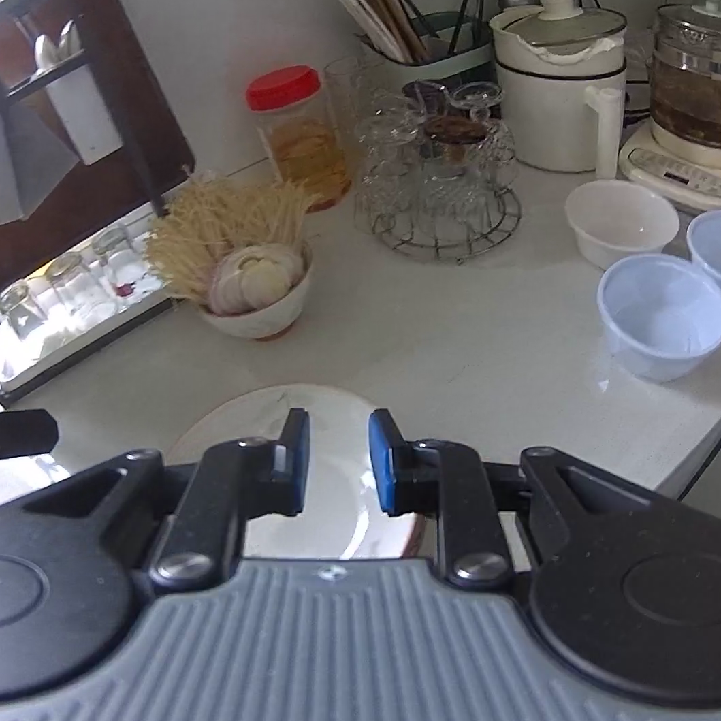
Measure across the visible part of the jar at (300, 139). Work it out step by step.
Physical span ≈ 8.8 cm
Opposite edges: (267, 152), (333, 127)
Span in the image = √((333 - 267)² + (152 - 127)²) = 71 px
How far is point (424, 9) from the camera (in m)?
0.655
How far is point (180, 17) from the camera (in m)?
0.524
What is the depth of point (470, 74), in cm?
61.6
